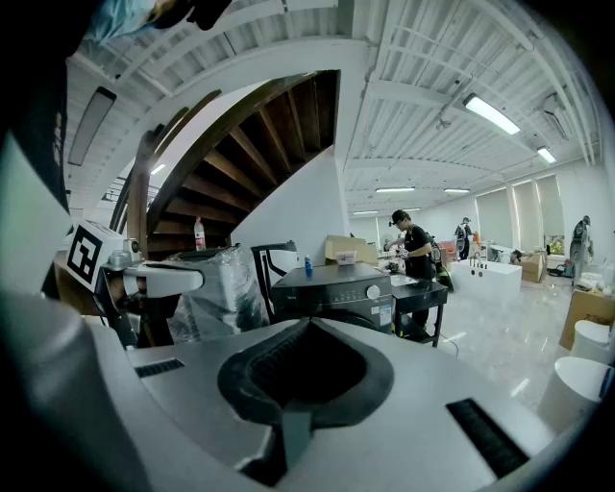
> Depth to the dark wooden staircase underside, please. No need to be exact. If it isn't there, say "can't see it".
roughly 1.2 m
